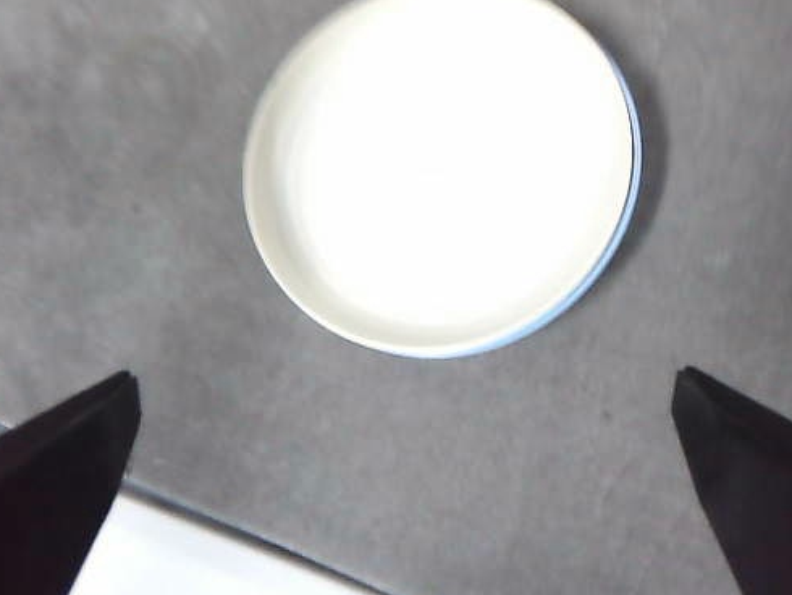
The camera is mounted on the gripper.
Prompt: How long is a straight line from the fingertips to the white plate at (442,170)? Use a full sentence.
Response: Right now, the white plate at (442,170) is 28.5 centimetres from the gripper tips.

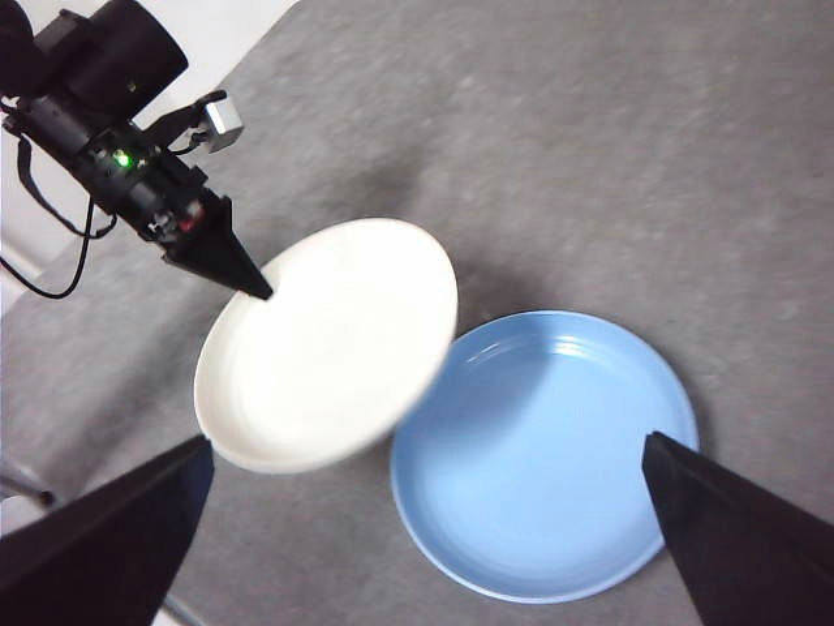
Prompt: How long is a straight line from the fingertips to the white plate at (308,372)? Use a full sentence.
Response: Right now, the white plate at (308,372) is 28.5 centimetres from the gripper tips.

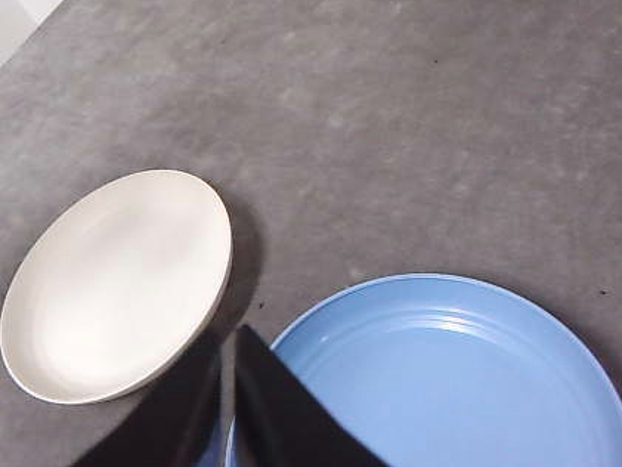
Prompt: How long is a straight line from the fingertips to the white plate at (118,285)? Use a full sentence.
Response: Right now, the white plate at (118,285) is 40.3 centimetres from the gripper tips.

